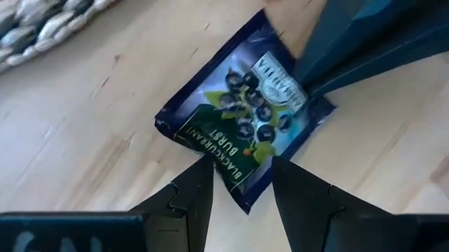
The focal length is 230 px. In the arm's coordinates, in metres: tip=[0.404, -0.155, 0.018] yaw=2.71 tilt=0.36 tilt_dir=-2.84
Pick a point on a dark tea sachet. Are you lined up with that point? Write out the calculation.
Dark tea sachet: pixel (240, 115)
Going straight down, the gripper lands at: (243, 165)
Offset right in the image ≈ -0.003 m
Offset up in the image ≈ 0.025 m
Image right, in the arm's axes = (cos(yaw), sin(yaw)) = (cos(2.71), sin(2.71)) = (-0.908, 0.418)
Image up, in the arm's axes = (-sin(yaw), cos(yaw)) = (-0.418, -0.908)
Move = offset right × image right + offset up × image up = -0.003 × (-0.908, 0.418) + 0.025 × (-0.418, -0.908) = (-0.008, -0.024) m
Goal = tip + move = (0.404, -0.155) + (-0.008, -0.024) = (0.396, -0.179) m
Distance to move = √((-0.008)² + (-0.024)²) = 0.025 m
Lined up (within 0.02 m)? 0.025 ≥ 0.02, so no
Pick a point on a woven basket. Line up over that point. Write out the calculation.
Woven basket: pixel (39, 22)
Going straight down, the gripper lands at: (243, 165)
Offset right in the image ≈ -0.083 m
Offset up in the image ≈ 0.062 m
Image right, in the arm's axes = (cos(yaw), sin(yaw)) = (cos(2.71), sin(2.71)) = (-0.908, 0.418)
Image up, in the arm's axes = (-sin(yaw), cos(yaw)) = (-0.418, -0.908)
Move = offset right × image right + offset up × image up = -0.083 × (-0.908, 0.418) + 0.062 × (-0.418, -0.908) = (0.049, -0.091) m
Goal = tip + move = (0.404, -0.155) + (0.049, -0.091) = (0.453, -0.246) m
Distance to move = √(0.049² + (-0.091)²) = 0.103 m
Lined up to begin with (within 0.02 m)? 0.103 ≥ 0.02, so no
